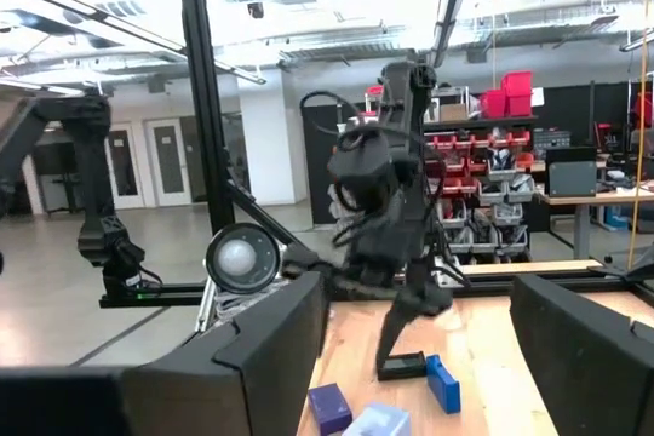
1. How far are the tips of the gripper jaws from the light blue block seen at column 393, row 417, in inches? A rough figure will do.
Approximately 12 inches.
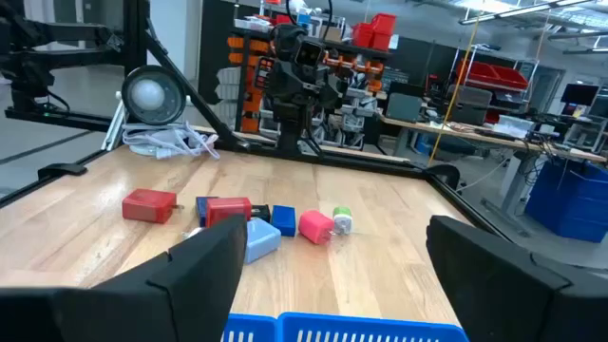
2. How far are the tips of the gripper jaws from the red block seen at column 148, row 204, in inches? A rough figure will do.
Approximately 14 inches.
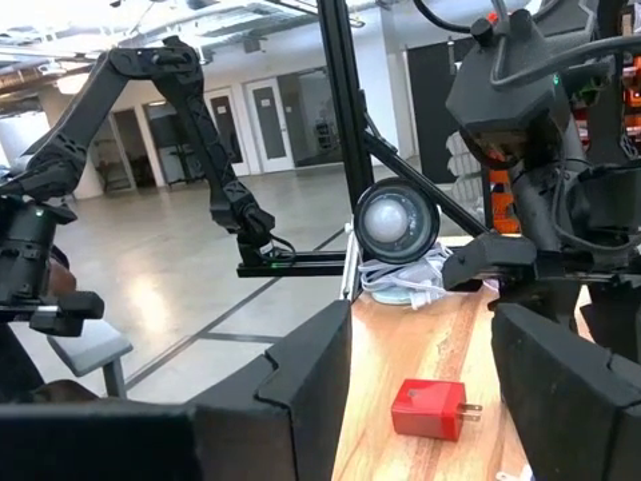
3. How far are the tips of the gripper jaws from the small red plug block seen at column 432, row 409, in inches? A rough figure will do.
Approximately 11 inches.
